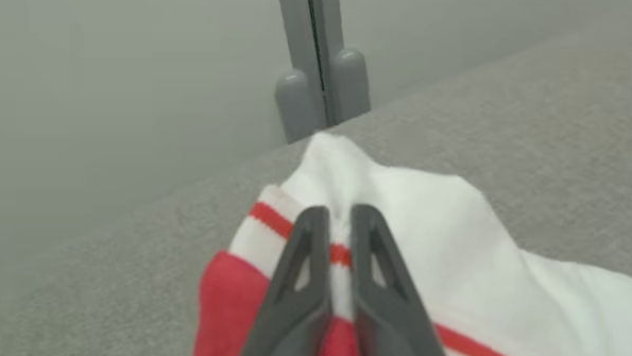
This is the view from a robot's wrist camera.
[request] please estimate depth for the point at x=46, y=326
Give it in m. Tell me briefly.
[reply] 0.215 m or so.
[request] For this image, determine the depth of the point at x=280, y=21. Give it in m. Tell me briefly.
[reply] Depth: 0.515 m.
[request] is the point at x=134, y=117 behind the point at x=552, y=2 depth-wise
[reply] No.
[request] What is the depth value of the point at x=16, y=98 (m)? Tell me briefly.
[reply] Looks like 0.457 m.
